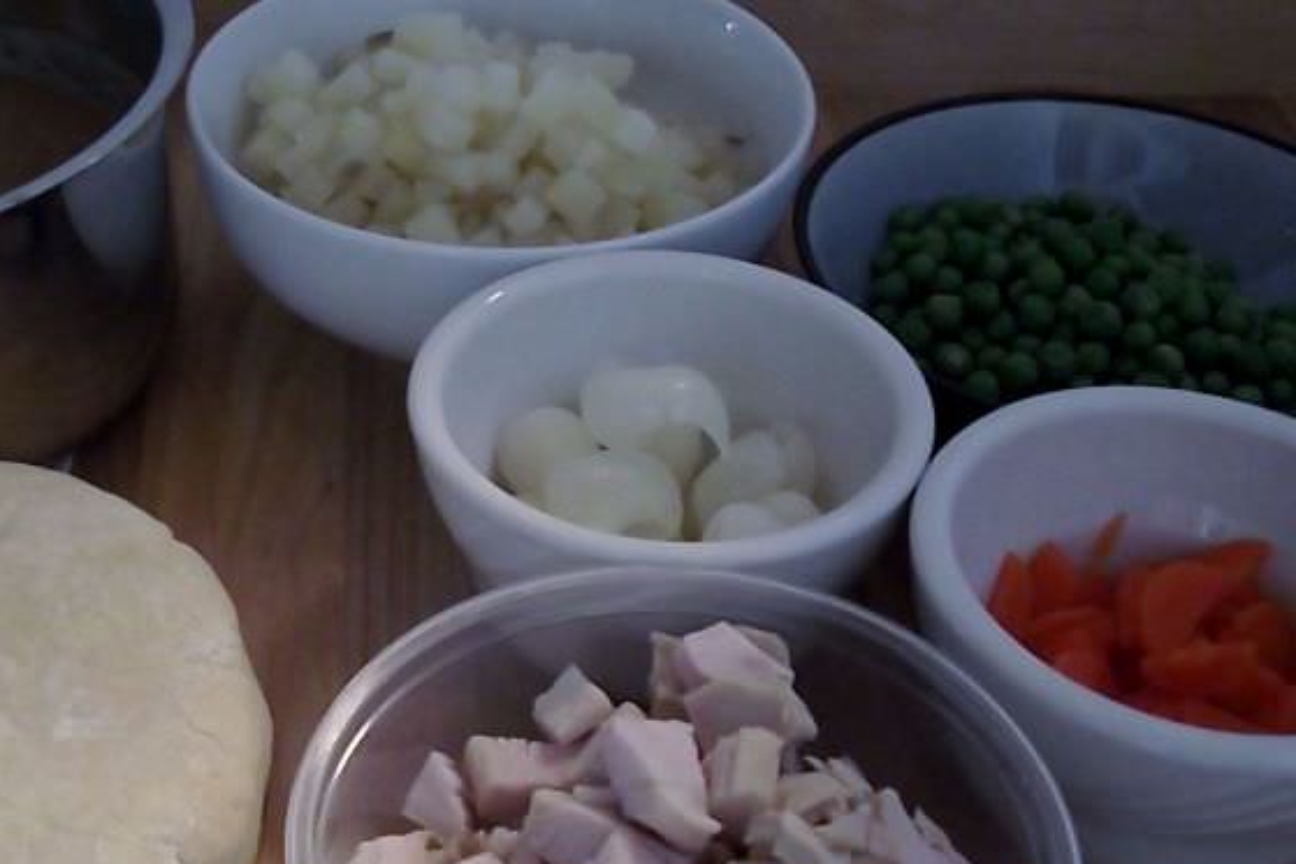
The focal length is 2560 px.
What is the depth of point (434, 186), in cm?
54.6
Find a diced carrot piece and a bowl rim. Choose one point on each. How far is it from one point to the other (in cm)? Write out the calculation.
Diced carrot piece: at (1202, 668), depth ≈ 46.4 cm
Bowl rim: at (678, 552), depth ≈ 45.9 cm
Offset across the image ≈ 9.8 cm
Depth offset = 46.4 − 45.9 = 0.5 cm
Total distance = √(offset across the image² + depth offset²) = √(9.8² + 0.5²) = 9.8 cm
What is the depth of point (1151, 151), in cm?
59.0
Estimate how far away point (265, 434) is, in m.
0.56
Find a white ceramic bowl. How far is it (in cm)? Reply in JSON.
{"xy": [668, 327], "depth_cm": 52.0}
